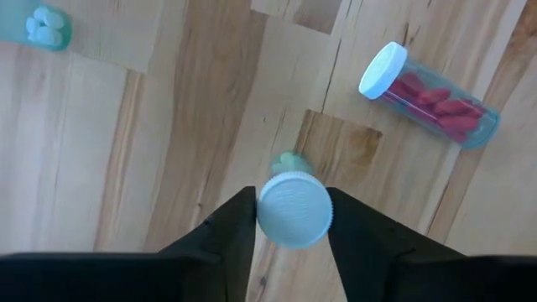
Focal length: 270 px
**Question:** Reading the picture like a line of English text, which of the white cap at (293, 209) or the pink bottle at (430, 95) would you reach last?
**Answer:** the pink bottle

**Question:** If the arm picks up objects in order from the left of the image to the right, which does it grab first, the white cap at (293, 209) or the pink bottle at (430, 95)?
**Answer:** the white cap

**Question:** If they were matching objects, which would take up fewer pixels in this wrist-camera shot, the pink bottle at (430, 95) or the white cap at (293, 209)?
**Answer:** the pink bottle

